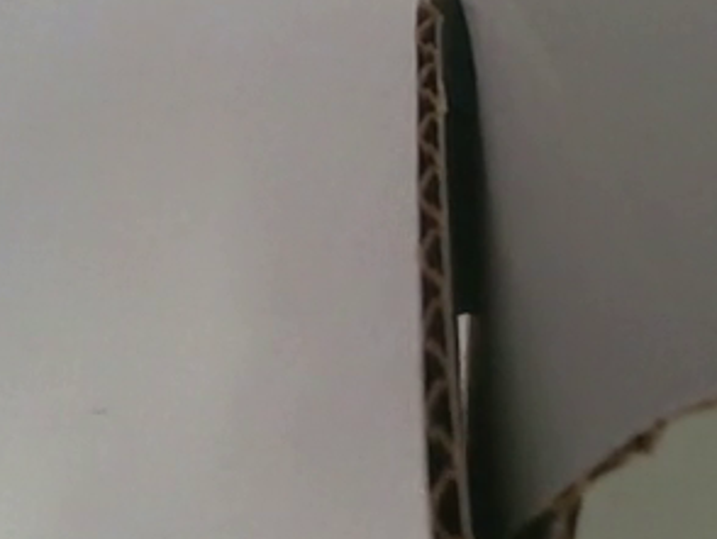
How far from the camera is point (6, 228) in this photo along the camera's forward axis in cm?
18.8

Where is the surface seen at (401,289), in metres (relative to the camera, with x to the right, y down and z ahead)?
(0.008, 0.004, 0.175)

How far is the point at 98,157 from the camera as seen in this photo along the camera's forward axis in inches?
7.05

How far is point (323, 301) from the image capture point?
7.05 inches

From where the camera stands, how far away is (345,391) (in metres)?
0.18

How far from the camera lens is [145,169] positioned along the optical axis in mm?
178

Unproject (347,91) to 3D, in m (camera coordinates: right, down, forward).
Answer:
(-0.002, -0.030, 0.165)

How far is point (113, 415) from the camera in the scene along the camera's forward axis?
0.20 m

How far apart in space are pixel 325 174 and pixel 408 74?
0.92 inches

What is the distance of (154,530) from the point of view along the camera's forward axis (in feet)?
0.67

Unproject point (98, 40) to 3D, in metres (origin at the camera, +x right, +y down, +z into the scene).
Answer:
(-0.045, -0.040, 0.171)

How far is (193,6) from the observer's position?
0.544ft

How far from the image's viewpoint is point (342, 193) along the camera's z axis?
17.1cm

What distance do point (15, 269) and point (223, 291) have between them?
0.04 meters
